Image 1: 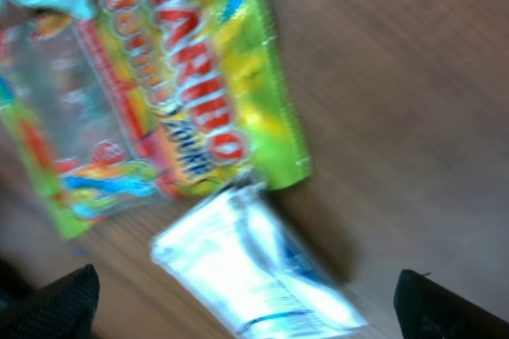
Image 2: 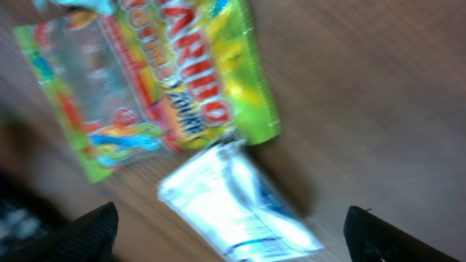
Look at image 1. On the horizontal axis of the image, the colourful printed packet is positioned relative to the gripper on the left.
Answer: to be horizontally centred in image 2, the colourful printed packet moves right.
